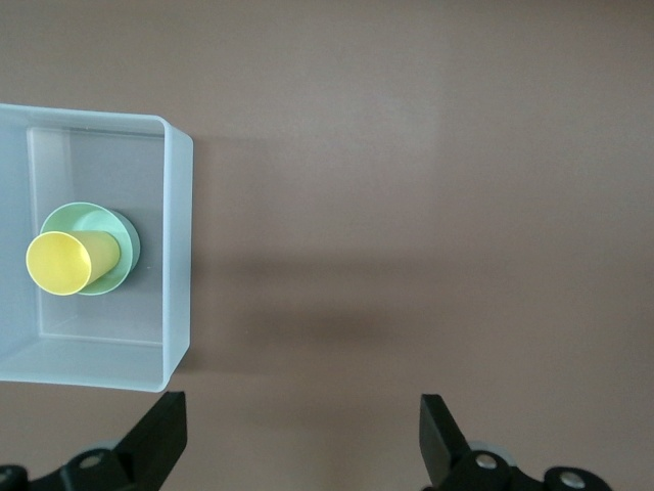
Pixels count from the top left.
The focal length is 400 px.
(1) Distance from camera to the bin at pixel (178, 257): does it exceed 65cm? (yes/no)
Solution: No
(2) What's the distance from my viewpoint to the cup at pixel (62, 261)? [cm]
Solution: 45.5cm
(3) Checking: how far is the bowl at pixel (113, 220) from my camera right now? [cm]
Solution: 52.1cm
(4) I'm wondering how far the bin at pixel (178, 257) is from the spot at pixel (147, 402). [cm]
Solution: 25.8cm
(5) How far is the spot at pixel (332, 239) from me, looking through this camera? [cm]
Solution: 54.1cm
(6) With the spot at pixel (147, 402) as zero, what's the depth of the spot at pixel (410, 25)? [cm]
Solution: -10.5cm
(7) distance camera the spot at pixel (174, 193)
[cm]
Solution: 45.3cm
